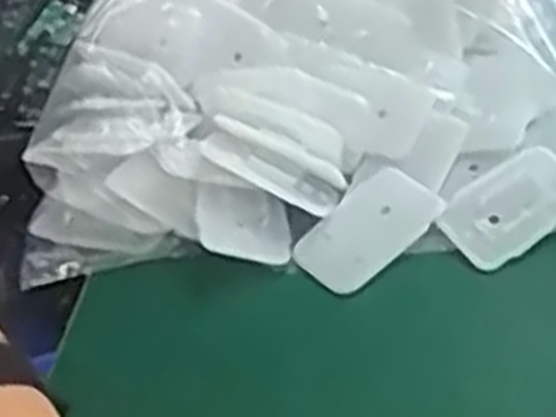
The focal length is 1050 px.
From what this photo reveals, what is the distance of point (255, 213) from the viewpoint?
50.5 cm

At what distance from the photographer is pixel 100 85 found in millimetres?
548

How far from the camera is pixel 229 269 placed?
49.1 centimetres

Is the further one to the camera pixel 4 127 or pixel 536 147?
pixel 4 127

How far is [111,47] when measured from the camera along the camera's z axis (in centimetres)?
55.1

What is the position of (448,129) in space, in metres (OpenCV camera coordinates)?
(0.084, -0.039, 0.516)

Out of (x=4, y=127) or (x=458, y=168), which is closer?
(x=458, y=168)

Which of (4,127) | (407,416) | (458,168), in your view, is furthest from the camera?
(4,127)

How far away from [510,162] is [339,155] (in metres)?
0.083

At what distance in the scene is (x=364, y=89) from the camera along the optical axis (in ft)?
1.747

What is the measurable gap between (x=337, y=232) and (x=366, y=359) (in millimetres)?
61

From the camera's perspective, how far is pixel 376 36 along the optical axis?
1.786ft

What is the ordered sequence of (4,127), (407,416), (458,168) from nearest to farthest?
(407,416), (458,168), (4,127)

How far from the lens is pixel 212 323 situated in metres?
0.493

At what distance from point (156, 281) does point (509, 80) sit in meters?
0.201

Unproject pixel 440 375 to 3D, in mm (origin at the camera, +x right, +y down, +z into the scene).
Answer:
(72, 74, 464)

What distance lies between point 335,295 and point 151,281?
85 millimetres

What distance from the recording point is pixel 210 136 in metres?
0.516

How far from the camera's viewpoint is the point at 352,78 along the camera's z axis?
0.535 metres

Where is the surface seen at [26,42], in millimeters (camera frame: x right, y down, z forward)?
(-193, -130, 853)

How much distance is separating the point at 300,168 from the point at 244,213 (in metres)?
0.035

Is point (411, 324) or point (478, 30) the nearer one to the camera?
point (411, 324)

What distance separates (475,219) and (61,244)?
19.8 cm
